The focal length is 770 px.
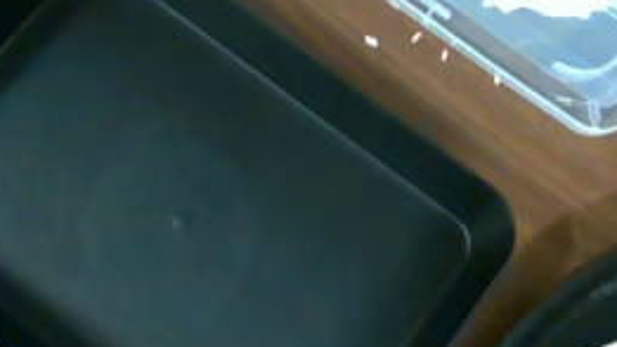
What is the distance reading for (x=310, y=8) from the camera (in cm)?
41.2

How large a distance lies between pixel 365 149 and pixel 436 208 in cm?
4.6

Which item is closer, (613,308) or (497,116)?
(613,308)

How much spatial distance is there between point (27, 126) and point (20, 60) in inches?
1.40

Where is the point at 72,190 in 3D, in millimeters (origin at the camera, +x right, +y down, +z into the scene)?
(-115, 9, 377)

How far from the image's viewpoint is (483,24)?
404 mm

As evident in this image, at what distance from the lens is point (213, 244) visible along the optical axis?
1.227 feet

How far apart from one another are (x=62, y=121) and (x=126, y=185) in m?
0.046

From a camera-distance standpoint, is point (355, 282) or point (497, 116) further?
point (497, 116)

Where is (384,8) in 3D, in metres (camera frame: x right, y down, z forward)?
(0.041, -0.088, 0.415)

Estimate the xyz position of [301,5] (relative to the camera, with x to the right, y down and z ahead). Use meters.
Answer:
(-0.004, -0.088, 0.412)

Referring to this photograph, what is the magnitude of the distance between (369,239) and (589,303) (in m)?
0.112

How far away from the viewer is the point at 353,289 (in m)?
0.372

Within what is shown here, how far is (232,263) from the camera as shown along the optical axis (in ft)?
1.220

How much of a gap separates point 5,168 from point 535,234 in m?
0.265

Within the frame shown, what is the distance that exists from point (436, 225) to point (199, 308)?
0.404ft

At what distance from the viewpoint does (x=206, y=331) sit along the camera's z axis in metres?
0.363

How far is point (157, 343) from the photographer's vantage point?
36.0 cm

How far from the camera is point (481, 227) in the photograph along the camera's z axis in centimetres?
37.3

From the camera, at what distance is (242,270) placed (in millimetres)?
372
